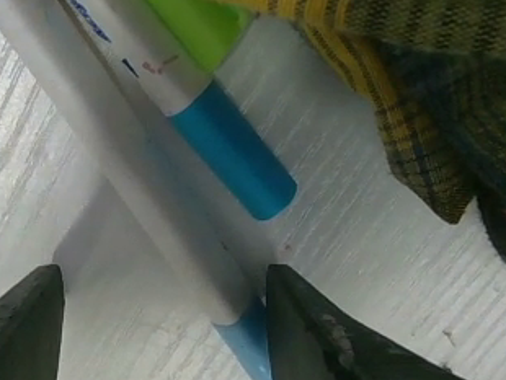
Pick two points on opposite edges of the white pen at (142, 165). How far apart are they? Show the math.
Actual size: about 1.2 cm
Edges: (115, 185), (160, 153)
Size in the image = sqrt((160 - 115)^2 + (185 - 153)^2) = 55 px
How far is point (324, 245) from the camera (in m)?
0.15
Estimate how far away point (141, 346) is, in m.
0.15
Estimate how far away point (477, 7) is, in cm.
6.6
